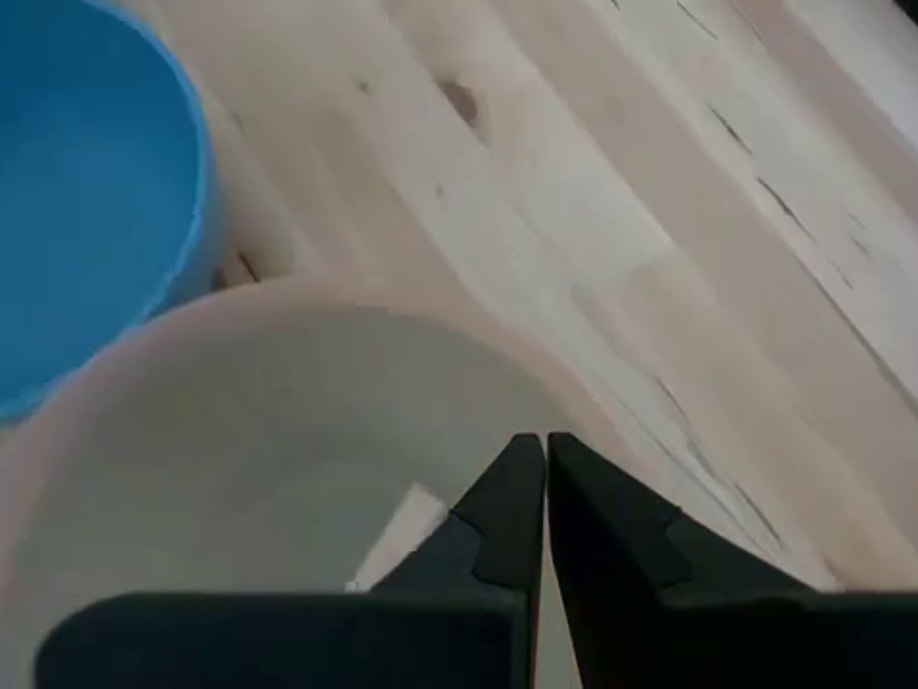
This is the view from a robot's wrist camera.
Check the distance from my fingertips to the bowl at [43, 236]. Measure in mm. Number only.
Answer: 231
